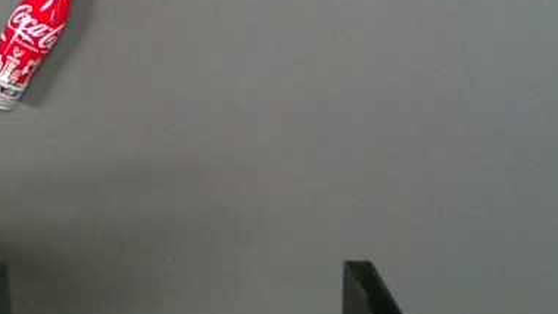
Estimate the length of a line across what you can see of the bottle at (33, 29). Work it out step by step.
Real span ≈ 5.2 cm
Edges: (11, 15), (53, 42)
Span in the image = √((53 - 11)² + (42 - 15)²) = 50 px
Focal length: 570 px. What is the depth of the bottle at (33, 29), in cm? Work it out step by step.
Distance from the camera = focal length · real span / span in the image = 570 · 5.2 / 50 = 59.3 cm
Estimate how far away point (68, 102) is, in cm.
65.3
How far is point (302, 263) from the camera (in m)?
0.679
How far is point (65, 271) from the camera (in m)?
0.688
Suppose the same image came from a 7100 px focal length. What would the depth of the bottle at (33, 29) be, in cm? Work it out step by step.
Distance from the camera = focal length · real span / span in the image = 7100 · 5.2 / 50 = 738.4 cm
